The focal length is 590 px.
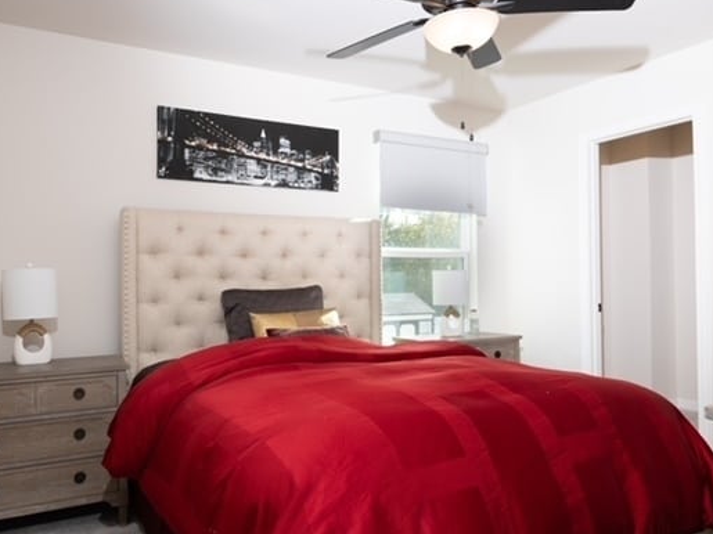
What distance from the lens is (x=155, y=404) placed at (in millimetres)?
2240

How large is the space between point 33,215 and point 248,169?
1.23m

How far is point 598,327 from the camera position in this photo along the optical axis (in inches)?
164

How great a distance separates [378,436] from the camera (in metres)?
1.52

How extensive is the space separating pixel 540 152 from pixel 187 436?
356cm

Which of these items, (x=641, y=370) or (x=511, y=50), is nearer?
(x=511, y=50)

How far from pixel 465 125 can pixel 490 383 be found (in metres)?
3.08

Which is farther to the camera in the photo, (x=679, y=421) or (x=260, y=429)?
(x=679, y=421)

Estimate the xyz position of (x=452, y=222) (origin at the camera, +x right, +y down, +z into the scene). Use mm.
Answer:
(749, -352, 4635)

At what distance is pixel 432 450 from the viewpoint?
4.99 feet

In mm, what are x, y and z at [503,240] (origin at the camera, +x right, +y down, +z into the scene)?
(1168, -214, 4710)

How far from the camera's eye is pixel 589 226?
4.17m

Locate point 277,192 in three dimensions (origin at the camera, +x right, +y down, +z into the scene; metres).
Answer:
(-0.51, -0.47, 3.77)

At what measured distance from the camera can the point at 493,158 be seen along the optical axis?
4705mm

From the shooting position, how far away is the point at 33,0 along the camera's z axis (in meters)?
2.78

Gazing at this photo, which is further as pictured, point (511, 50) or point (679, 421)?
point (511, 50)

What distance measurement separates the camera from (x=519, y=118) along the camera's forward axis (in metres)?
4.68

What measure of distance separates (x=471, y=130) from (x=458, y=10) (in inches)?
103

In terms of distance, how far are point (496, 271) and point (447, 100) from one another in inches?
54.2

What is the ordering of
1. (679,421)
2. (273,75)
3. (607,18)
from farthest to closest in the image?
(273,75) > (607,18) > (679,421)

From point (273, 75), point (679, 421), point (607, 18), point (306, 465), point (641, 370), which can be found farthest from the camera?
point (641, 370)

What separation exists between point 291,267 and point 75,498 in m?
1.67

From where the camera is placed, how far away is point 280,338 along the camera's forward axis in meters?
2.54
